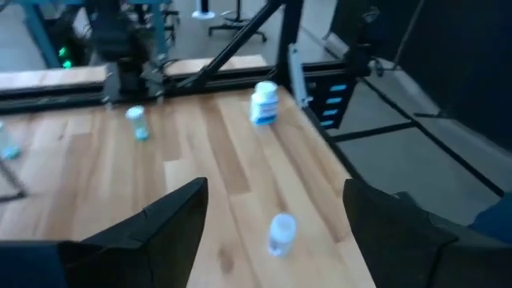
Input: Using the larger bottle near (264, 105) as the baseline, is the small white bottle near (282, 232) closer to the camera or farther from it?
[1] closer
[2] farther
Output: 1
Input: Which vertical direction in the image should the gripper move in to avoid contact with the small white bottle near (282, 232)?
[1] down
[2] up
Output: 2
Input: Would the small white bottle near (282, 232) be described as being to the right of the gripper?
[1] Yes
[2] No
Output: 1
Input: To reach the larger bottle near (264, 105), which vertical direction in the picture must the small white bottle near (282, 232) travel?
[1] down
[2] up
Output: 2
